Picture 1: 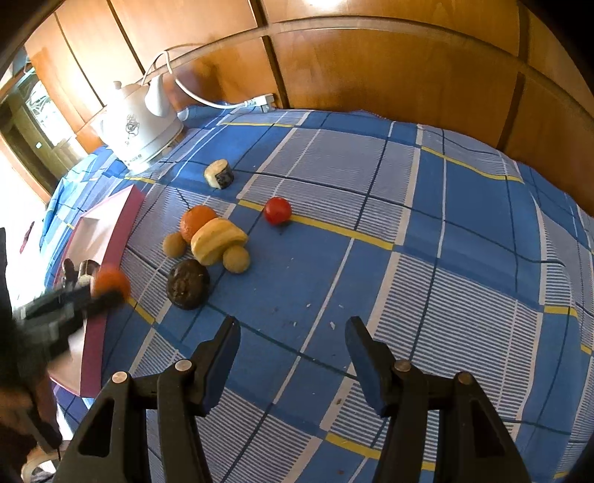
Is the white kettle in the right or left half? Left.
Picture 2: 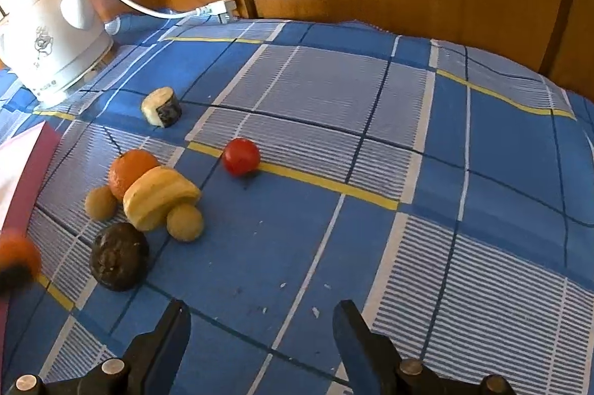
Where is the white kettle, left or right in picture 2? Left.
